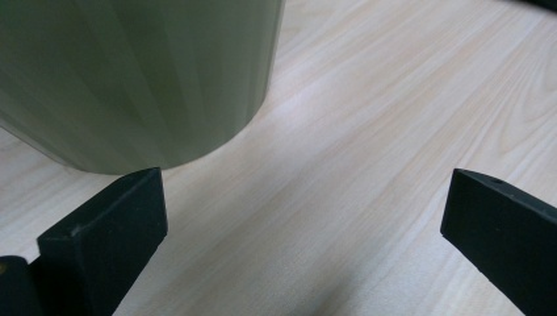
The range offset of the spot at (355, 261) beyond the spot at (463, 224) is 0.060 m.
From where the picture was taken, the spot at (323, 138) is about 0.175 m away.
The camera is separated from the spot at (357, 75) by 0.205 m.
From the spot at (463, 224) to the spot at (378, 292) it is 0.069 m.
